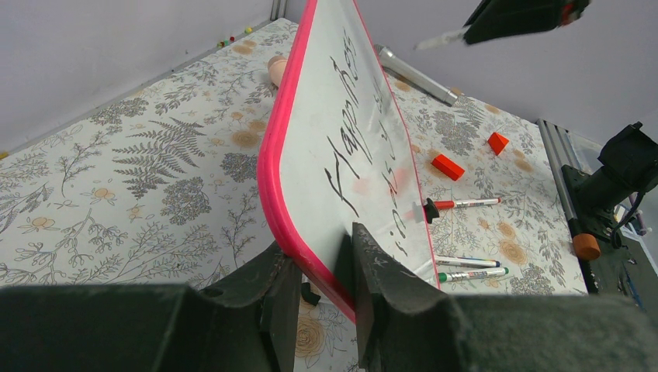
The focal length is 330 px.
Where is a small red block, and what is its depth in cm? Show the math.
Pixel: (444, 164)
Opposite edges: (435, 158), (461, 176)
Apparent size = √((461 − 435)² + (176 − 158)²) = 32 px
True size ≈ 5.2 cm
Distance = focal length × true size ÷ apparent size = 330 × 5.2 ÷ 32 = 53.6 cm
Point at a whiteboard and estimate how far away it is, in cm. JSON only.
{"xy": [337, 167], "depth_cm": 16.6}
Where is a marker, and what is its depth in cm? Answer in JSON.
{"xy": [462, 275], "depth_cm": 39.9}
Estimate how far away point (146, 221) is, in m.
0.346
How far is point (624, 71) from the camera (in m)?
0.732
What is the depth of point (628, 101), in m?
0.765
